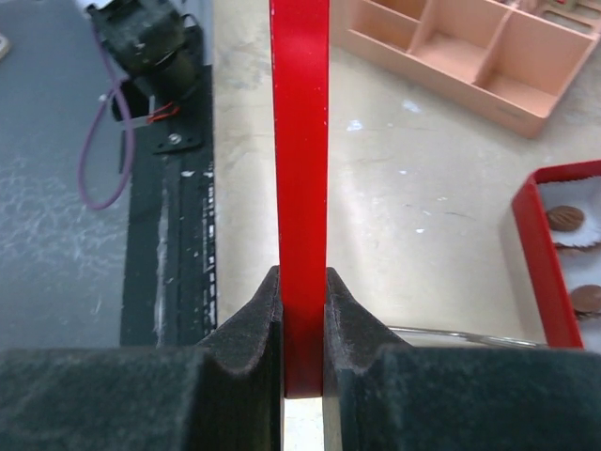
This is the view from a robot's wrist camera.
Query: What's the depth of the spot at pixel x=115, y=23 in this frame?
Result: 41.9cm.
Query: What depth does the camera see the spot at pixel x=417, y=158 at?
Result: 46.1cm.
Query: Compute the depth of the spot at pixel x=270, y=357 in camera coordinates.
Result: 6.9cm.
Query: Estimate the camera's range to the spot at pixel x=265, y=252.
Result: 46.2cm.
Query: What's the range from the camera to the spot at pixel x=203, y=87?
Result: 55.0cm.
Query: I'd like the distance from the camera to the spot at pixel x=501, y=110.
Result: 43.0cm.
Query: From this vantage point, how far off is the spot at pixel x=56, y=69?
Result: 62.7cm.
